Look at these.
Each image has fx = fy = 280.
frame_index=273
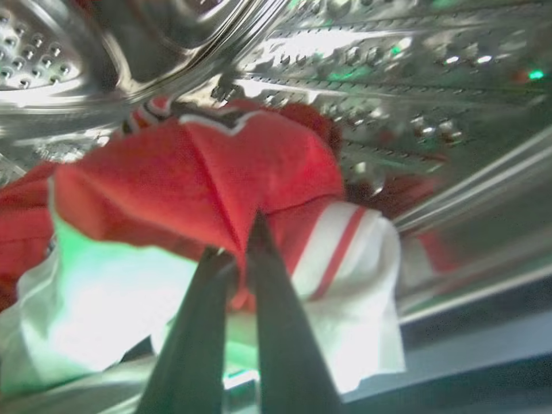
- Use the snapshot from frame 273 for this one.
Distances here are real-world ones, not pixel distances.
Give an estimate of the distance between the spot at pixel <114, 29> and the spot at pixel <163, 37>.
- about 4.8cm
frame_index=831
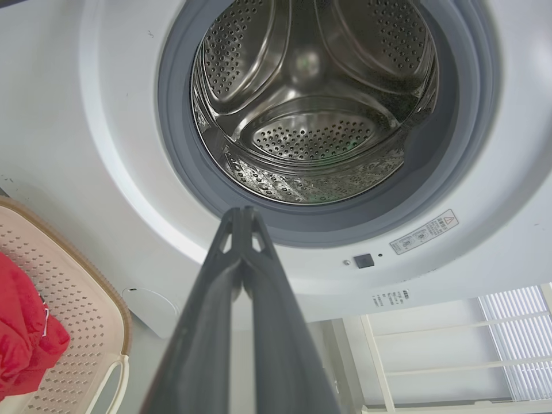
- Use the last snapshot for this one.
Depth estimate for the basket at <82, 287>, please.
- about 38.7cm
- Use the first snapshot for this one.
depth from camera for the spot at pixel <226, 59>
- about 30.9cm
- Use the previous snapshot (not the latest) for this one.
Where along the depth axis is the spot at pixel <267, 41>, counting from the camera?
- about 29.3cm
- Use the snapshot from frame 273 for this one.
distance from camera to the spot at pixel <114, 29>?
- about 25.6cm
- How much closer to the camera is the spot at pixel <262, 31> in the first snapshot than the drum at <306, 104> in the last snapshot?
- 38.0cm
